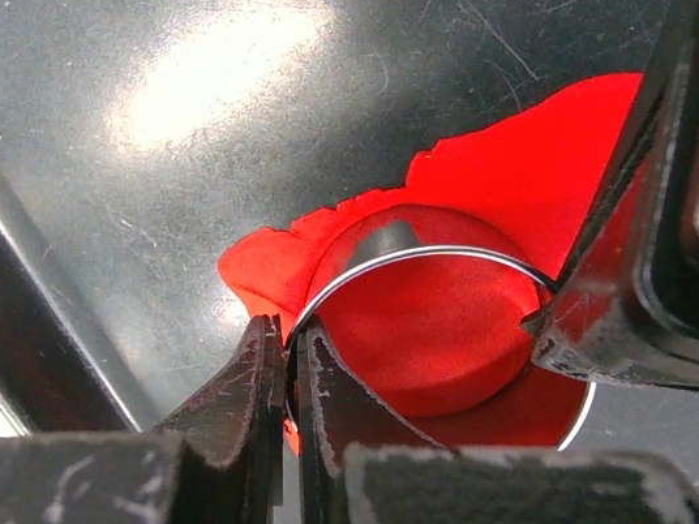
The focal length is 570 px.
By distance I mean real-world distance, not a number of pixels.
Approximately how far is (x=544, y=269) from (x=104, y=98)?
0.12m

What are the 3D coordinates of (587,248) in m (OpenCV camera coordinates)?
(0.043, -0.003, 0.105)

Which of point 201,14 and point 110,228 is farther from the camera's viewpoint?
point 110,228

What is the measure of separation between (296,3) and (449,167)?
55 millimetres

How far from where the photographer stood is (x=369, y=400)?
0.09 metres

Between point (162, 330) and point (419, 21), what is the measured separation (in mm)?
114

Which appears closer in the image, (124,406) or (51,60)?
(51,60)

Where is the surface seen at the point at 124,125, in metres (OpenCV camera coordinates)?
(-0.061, -0.037, 0.146)

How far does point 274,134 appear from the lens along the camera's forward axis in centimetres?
14.5

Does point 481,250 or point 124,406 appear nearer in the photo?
point 481,250

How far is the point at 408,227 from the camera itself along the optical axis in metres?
0.14

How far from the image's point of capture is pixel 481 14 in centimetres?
13.2

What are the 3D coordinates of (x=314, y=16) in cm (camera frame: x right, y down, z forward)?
(-0.8, -5.9, 13.4)

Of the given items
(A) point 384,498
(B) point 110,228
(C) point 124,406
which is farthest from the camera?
(C) point 124,406

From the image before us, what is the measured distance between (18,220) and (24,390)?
5.0 cm

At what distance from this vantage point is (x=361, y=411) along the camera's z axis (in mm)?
85

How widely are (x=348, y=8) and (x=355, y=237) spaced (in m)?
0.06

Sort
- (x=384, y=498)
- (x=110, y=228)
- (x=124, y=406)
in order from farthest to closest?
(x=124, y=406), (x=110, y=228), (x=384, y=498)

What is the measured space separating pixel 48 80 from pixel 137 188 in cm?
3.6

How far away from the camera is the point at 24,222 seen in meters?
0.16

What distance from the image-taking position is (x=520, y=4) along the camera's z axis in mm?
131

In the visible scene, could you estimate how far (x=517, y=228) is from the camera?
0.15 metres

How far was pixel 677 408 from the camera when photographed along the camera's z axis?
0.564ft
